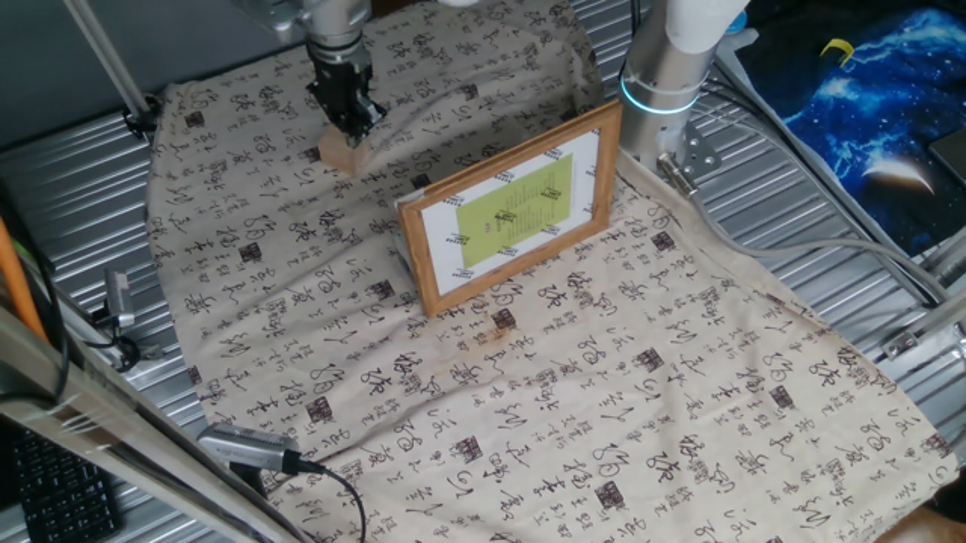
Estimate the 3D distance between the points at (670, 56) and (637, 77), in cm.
7.5
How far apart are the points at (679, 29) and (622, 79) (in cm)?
17.5
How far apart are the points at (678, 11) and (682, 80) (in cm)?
14.1
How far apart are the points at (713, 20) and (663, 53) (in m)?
0.084
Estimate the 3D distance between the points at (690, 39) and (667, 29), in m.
0.035
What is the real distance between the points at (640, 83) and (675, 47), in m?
0.095
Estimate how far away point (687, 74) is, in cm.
101.4
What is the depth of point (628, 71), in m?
1.069
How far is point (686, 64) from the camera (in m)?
0.995
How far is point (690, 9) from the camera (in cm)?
89.7
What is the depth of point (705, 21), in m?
0.922
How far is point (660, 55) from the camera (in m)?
0.991
